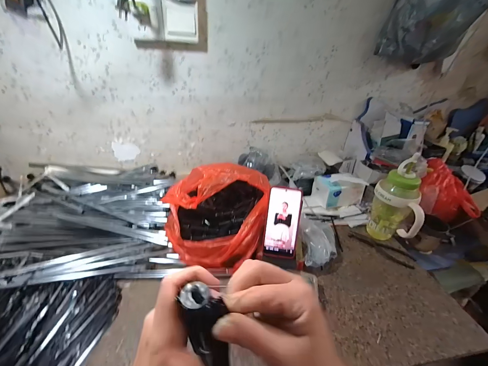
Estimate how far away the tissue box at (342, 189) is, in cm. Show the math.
Opposite edges: (311, 193), (367, 185)
Real size parallel to the image plane: about 19.1 cm
Size in the image = sqrt((367 - 311)^2 + (193 - 185)^2) = 57 px
Focal length: about 240 px
Depth = focal length * real size / size in the image = 240 * 19.1 / 57 = 80.4 cm
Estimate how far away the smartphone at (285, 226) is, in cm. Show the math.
Opposite edges: (287, 187), (278, 256)
Real size parallel to the image plane: about 16.3 cm
Size in the image = sqrt((287 - 278)^2 + (256 - 187)^2) = 70 px
Depth = focal length * real size / size in the image = 240 * 16.3 / 70 = 55.9 cm
